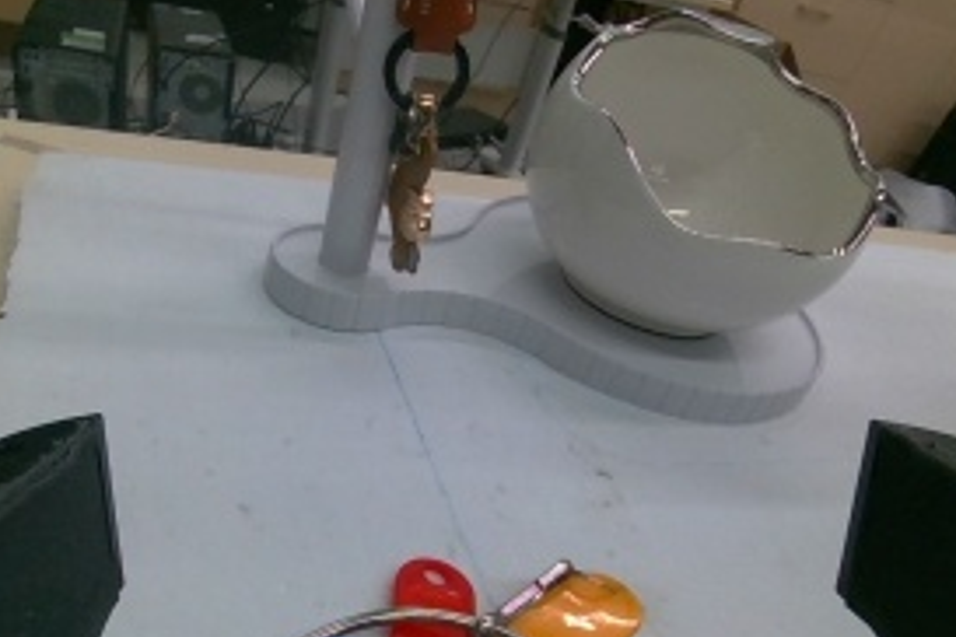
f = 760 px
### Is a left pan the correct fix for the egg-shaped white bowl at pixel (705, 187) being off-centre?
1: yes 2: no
2

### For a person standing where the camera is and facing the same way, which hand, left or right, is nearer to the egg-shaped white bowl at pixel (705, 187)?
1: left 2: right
2

